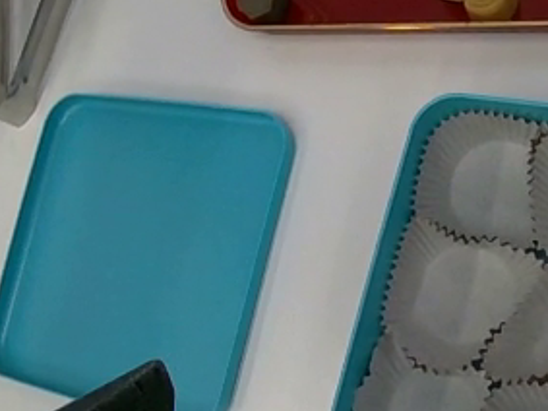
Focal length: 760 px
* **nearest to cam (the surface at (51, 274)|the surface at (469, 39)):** the surface at (469, 39)
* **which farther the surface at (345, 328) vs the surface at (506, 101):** the surface at (345, 328)
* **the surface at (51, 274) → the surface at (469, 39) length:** 30 centimeters
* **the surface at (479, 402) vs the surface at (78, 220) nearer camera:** the surface at (479, 402)
